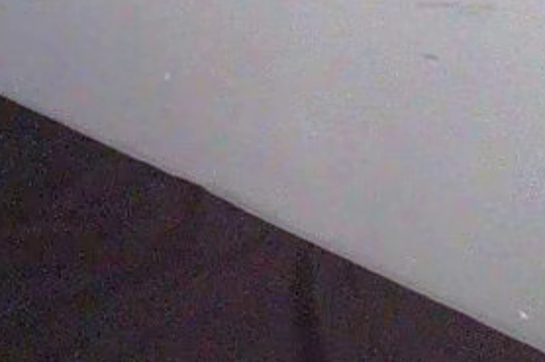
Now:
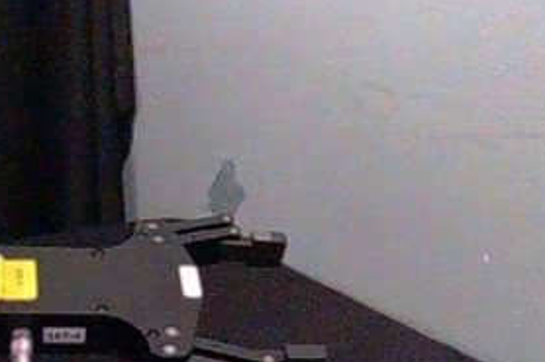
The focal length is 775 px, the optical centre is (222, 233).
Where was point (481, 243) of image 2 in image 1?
[160, 60]
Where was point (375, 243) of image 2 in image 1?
[73, 66]
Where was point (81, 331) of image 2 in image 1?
out of view
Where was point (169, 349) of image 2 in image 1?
out of view
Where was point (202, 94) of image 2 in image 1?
out of view
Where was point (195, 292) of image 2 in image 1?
out of view
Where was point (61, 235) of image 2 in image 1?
out of view
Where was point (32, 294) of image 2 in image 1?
out of view
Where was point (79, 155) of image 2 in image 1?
out of view
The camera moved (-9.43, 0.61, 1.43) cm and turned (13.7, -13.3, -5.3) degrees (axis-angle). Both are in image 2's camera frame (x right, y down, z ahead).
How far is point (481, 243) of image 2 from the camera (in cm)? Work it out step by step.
In image 1: (160, 60)
Lens distortion: small
Corrected for the turn = (160, 60) rotated by (-13.7, 13.3, 5.3) degrees = (348, 251)
Parallax in x = 348 − 481 = -133 px
Pixels from centre = 348 − 222 = 126 px
Depth = (focal length × move right − pixels from centre × move ahead) ÷ parallax = (775 × (-9.43) − 126 × 1.43) ÷ (-133) = (-7308.25 − 180.18) ÷ (-133) = -7488.43 ÷ (-133) = 56.3 cm
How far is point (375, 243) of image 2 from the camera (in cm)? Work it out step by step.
In image 1: (73, 66)
Lens distortion: small
Corrected for the turn = (73, 66) rotated by (-13.7, 13.3, 5.3) degrees = (264, 251)
Parallax in x = 264 − 375 = -111 px
Pixels from centre = 264 − 222 = 42 px
Depth = (focal length × move right − pixels from centre × move ahead) ÷ parallax = (775 × (-9.43) − 42 × 1.43) ÷ (-111) = (-7308.25 − 60.06) ÷ (-111) = -7368.31 ÷ (-111) = 66.4 cm
